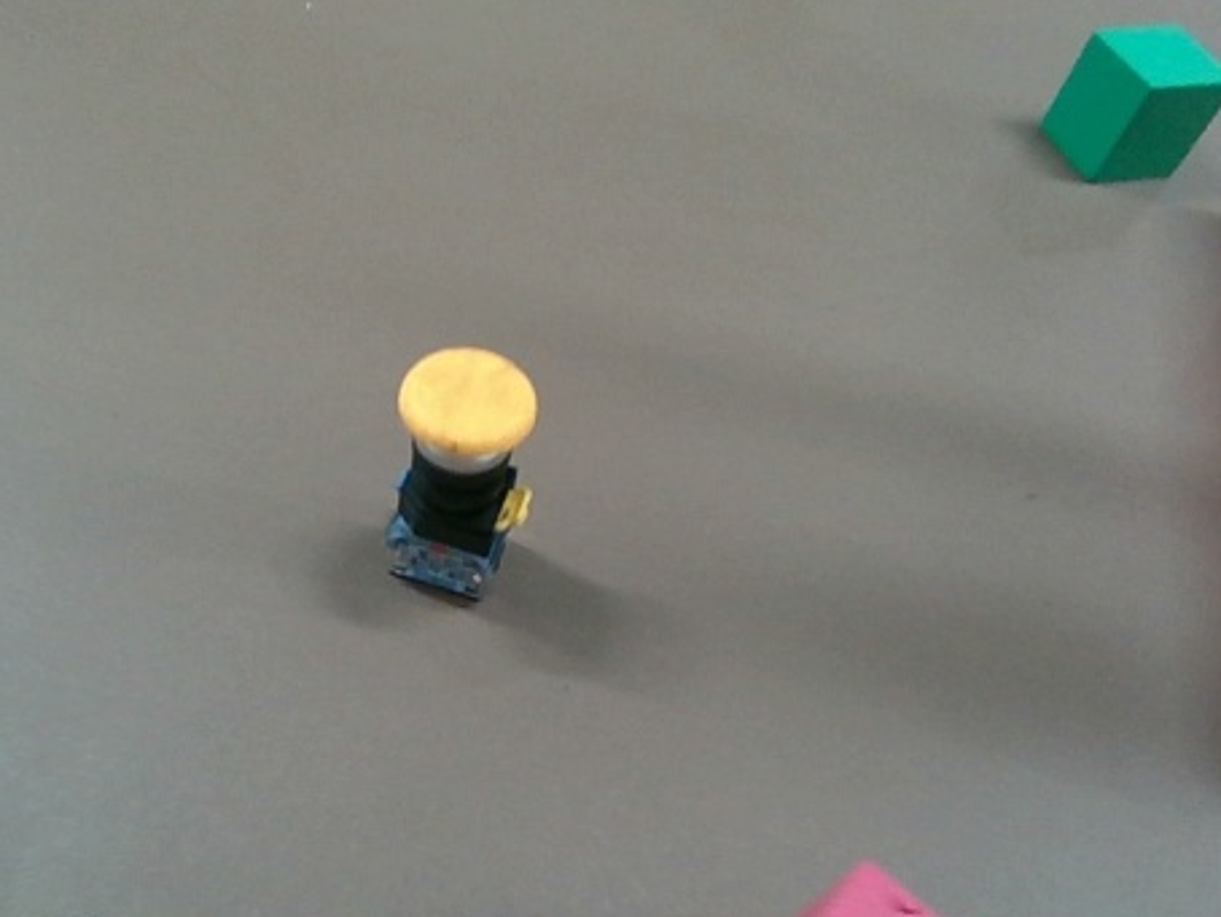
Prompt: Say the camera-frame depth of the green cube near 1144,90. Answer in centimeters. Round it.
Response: Looks like 47 centimeters.

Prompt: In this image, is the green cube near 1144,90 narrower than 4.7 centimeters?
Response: no

